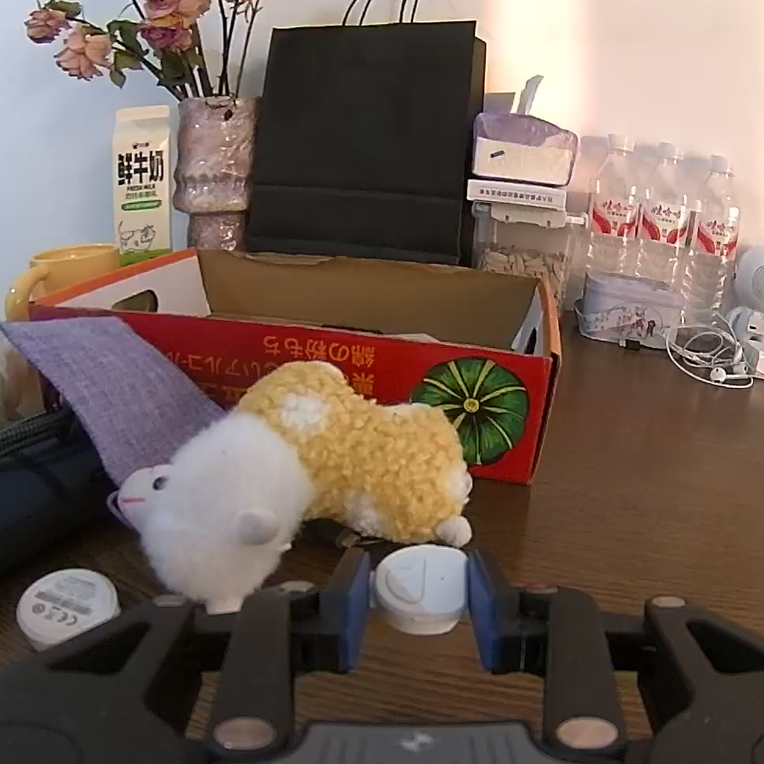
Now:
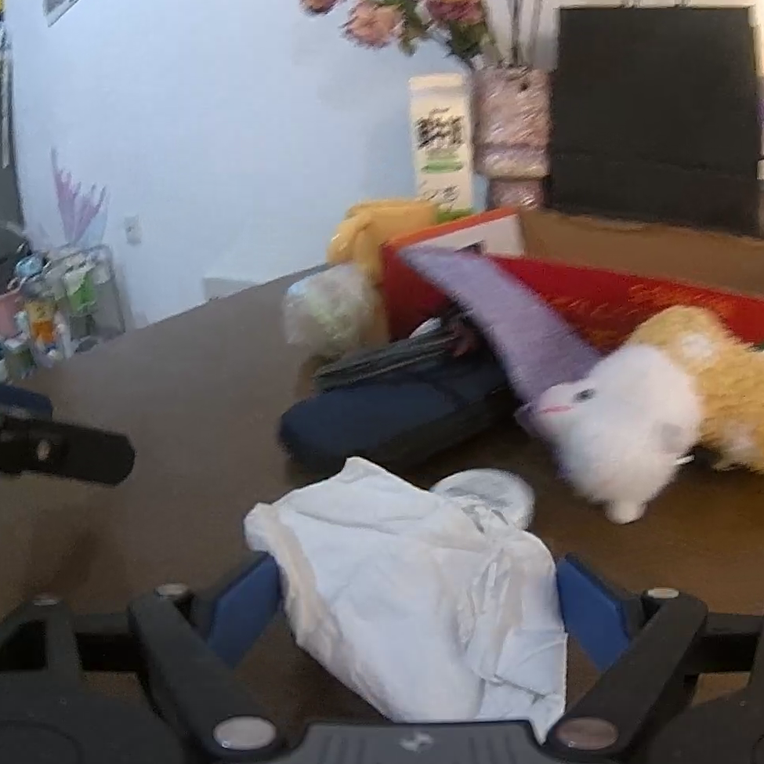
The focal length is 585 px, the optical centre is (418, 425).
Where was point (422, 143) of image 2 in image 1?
[122, 179]
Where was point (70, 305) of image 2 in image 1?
out of view
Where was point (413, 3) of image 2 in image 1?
[135, 29]
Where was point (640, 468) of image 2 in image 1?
[220, 565]
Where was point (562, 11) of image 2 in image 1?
[275, 33]
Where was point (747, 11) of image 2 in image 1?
[473, 26]
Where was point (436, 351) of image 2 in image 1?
[47, 431]
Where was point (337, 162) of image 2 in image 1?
[55, 200]
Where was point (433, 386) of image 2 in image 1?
[36, 473]
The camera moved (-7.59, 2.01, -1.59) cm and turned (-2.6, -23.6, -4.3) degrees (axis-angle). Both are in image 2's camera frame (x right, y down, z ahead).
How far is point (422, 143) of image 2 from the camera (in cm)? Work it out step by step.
Match in image 1: (122, 179)
Lens distortion: too large to triangulate
Estimated depth ≈ 69.1 cm
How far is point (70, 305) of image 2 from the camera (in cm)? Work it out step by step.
Match in image 1: out of view, so can't triangulate
Estimated depth ≈ 158.8 cm
